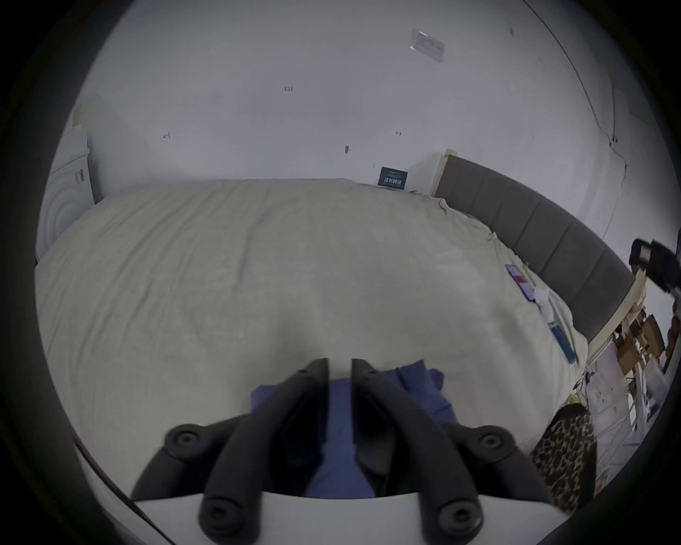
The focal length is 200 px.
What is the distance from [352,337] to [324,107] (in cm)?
102.3

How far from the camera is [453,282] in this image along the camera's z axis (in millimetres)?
429

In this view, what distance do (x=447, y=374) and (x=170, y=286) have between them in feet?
1.56

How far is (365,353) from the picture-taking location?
262 mm

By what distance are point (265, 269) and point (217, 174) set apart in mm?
867

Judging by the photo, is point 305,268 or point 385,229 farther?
point 385,229

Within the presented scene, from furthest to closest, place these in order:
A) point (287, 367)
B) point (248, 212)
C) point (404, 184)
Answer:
1. point (404, 184)
2. point (248, 212)
3. point (287, 367)

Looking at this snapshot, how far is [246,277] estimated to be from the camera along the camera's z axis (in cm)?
32.3

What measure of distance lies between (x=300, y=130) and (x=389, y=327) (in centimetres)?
97.8

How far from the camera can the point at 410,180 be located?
3.630ft

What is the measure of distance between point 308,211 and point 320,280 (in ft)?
1.00

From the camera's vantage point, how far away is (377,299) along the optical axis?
346mm

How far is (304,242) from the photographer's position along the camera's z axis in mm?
439

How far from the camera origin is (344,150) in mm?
928

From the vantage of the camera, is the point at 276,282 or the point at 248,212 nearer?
the point at 276,282

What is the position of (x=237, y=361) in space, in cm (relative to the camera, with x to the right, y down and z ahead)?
(-12.9, 11.0, 21.4)

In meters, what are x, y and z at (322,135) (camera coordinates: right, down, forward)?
(-0.094, -0.692, 0.852)

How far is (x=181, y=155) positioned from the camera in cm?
70.6

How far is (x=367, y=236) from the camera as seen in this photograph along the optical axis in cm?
51.5

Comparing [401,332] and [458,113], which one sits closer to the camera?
[401,332]

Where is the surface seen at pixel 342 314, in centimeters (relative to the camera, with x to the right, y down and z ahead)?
(0.2, 6.4, 30.7)

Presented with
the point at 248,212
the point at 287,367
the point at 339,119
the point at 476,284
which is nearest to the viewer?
the point at 287,367

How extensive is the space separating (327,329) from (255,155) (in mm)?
962
